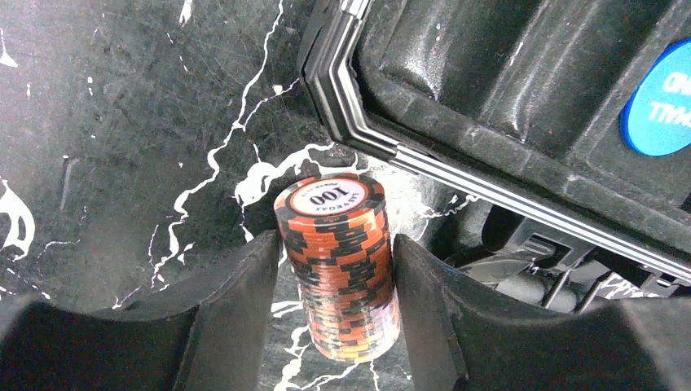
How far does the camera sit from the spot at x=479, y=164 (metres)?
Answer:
0.106
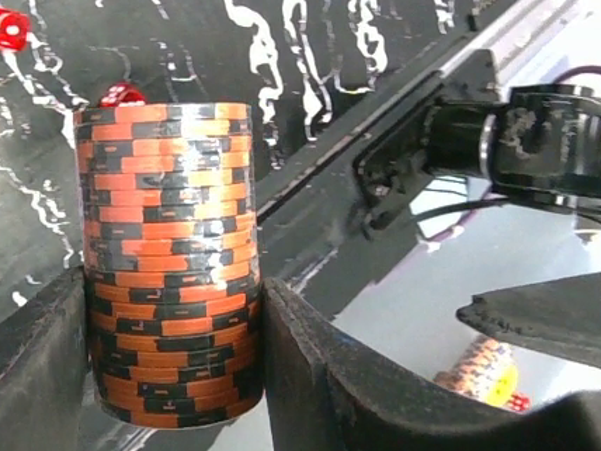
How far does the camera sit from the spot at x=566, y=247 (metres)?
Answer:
0.815
